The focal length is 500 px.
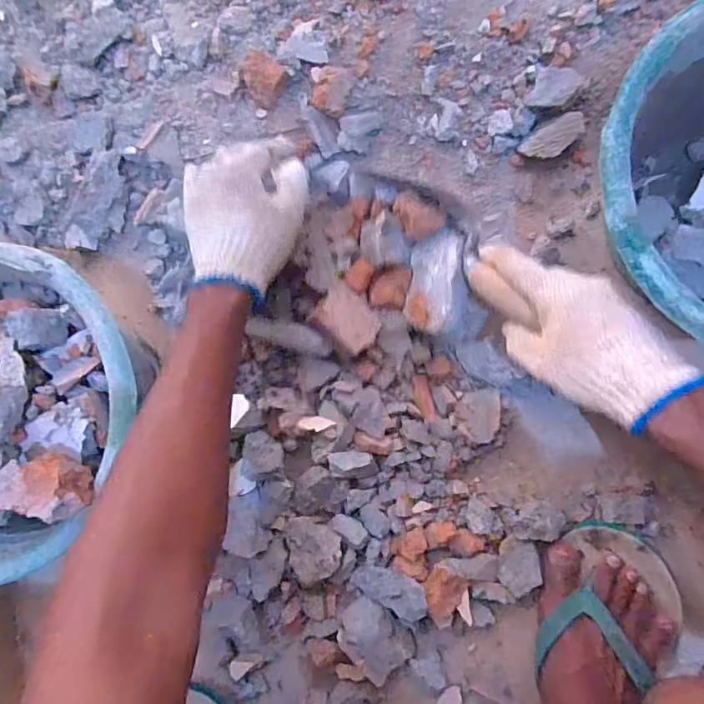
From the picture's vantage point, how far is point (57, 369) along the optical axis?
39.6 centimetres

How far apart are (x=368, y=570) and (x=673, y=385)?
31.4 cm

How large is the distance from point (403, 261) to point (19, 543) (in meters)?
0.42

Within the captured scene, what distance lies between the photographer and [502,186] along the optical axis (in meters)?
0.49

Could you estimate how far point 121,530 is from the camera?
281mm

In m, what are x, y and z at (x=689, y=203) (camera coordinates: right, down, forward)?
(0.302, -0.133, 0.446)

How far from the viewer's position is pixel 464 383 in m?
0.49

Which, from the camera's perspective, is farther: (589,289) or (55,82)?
(55,82)

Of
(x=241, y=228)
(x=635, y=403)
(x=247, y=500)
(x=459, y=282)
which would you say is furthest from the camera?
(x=247, y=500)

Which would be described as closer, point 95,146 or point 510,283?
point 510,283

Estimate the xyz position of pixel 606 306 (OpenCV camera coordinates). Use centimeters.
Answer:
(18.1, -3.2, 35.5)

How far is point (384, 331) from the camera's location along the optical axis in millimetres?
490

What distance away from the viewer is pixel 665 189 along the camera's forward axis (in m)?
0.47

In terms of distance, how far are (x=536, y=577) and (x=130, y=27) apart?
0.69m

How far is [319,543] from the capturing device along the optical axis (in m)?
0.47

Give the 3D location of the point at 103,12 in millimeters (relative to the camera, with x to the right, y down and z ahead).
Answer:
(-266, -364, 533)

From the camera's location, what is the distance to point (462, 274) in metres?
0.45

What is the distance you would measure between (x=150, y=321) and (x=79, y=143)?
0.21 metres

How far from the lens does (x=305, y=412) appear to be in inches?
19.92

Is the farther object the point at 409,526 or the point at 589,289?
the point at 409,526

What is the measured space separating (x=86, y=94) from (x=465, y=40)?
40.4 centimetres

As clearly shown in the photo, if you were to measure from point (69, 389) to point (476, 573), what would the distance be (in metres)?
0.39

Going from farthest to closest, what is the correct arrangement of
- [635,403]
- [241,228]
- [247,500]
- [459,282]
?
[247,500]
[459,282]
[241,228]
[635,403]
